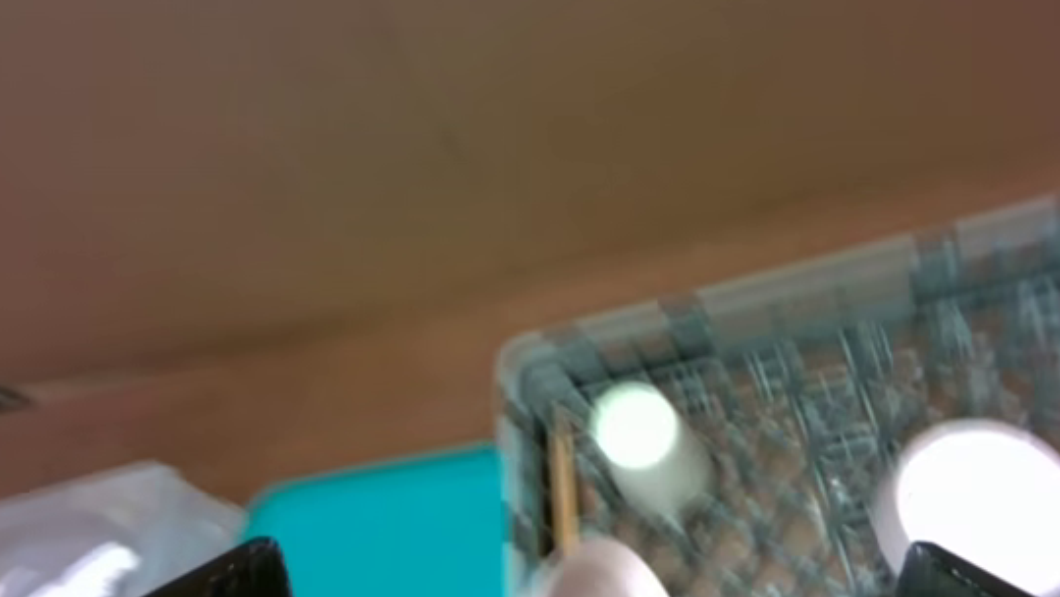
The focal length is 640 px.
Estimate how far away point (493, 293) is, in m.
0.70
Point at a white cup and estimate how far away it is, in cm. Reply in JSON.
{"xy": [654, 450], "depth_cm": 42.2}
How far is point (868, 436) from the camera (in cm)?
47.5
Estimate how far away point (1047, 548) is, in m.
0.34
